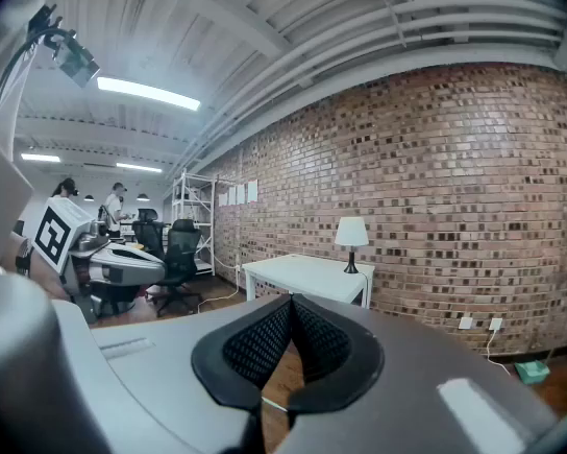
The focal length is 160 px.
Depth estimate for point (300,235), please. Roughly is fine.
1.6 metres

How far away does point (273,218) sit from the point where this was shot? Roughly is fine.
1.8 metres

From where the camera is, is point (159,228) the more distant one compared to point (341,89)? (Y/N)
Y

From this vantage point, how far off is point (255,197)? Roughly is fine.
2.1 metres

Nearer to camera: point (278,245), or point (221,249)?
point (278,245)

